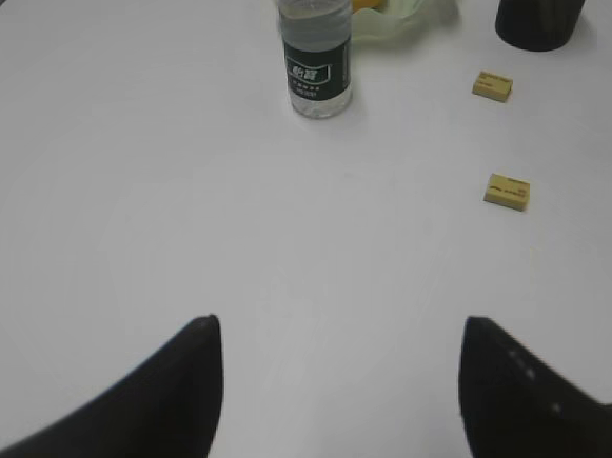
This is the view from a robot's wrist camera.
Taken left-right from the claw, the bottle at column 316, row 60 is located 14 mm to the left.
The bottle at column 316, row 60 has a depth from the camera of 430 mm.
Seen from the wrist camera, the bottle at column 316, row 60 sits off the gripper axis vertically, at 41 mm up.
